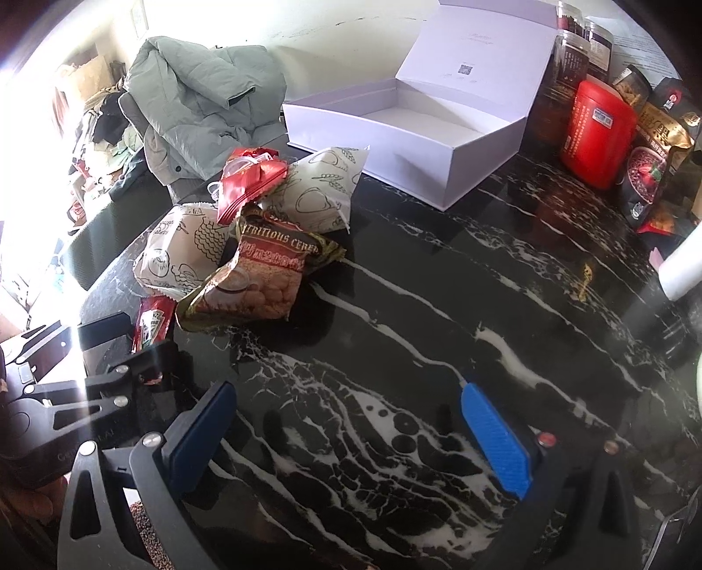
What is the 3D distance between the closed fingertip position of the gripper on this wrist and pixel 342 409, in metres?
0.018

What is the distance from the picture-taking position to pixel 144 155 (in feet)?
1.984

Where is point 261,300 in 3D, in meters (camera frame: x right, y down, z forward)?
(-0.044, -0.002, 0.129)

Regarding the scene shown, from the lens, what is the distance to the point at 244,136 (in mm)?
667

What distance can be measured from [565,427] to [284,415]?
16.3 cm

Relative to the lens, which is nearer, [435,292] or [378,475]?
[378,475]

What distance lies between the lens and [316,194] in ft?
0.485

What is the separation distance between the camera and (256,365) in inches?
5.74

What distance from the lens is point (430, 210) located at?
0.207 m

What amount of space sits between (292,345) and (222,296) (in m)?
0.050

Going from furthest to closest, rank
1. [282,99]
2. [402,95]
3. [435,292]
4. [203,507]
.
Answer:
[282,99] > [402,95] > [435,292] > [203,507]

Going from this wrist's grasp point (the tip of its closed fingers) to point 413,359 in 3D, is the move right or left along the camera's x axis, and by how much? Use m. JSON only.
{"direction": "right", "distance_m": 0.034}

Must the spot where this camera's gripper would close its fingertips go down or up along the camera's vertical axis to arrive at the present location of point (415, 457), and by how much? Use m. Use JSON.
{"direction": "down", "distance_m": 0.039}

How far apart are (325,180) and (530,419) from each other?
18.8 centimetres

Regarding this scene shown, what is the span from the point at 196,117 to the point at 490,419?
839mm

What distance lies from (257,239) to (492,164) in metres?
0.249

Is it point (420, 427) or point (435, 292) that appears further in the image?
point (435, 292)

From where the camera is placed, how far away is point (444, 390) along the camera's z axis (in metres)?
0.131

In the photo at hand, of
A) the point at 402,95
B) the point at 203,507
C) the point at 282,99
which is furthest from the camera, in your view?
the point at 282,99

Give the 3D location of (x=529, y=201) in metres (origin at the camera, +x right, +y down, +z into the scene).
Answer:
(0.184, -0.105, 0.216)

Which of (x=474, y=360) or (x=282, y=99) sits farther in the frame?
(x=282, y=99)

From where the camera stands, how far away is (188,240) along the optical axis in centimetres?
15.4

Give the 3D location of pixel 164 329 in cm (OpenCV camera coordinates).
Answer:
(-12.9, 1.8, 15.6)

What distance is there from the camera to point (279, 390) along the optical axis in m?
0.137

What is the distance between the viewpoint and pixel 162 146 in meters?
0.512

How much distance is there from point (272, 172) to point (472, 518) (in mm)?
210

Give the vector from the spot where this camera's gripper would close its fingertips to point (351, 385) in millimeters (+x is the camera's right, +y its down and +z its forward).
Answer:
(0, 6, 8)
